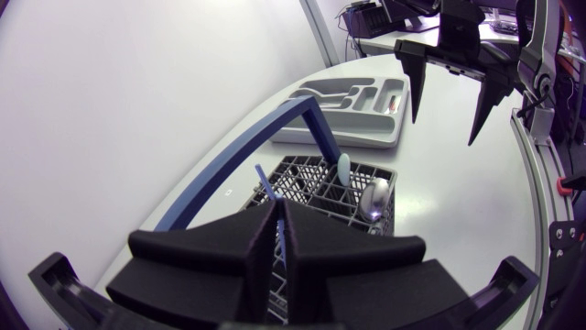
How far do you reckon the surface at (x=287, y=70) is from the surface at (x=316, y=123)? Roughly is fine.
about 95 centimeters
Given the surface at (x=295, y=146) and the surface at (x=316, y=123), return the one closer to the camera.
the surface at (x=316, y=123)
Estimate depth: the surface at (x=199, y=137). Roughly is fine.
about 69 centimeters
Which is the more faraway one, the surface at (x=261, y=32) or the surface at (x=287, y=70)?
the surface at (x=287, y=70)
